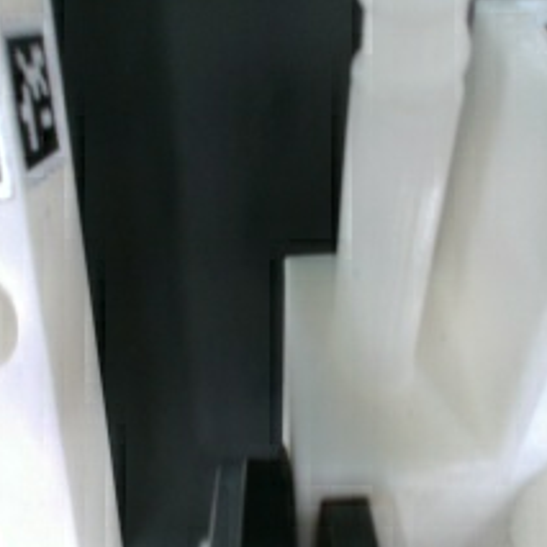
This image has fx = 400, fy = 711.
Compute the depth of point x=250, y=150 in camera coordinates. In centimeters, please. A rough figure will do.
Maybe 14 cm.
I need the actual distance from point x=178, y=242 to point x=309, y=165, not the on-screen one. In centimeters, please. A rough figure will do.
I'd say 5 cm.
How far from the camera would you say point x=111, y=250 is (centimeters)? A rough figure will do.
The depth is 14 cm.
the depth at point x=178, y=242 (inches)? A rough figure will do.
It's roughly 6 in from the lens.
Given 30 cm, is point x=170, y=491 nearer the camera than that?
yes
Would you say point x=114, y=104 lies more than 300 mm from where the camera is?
no
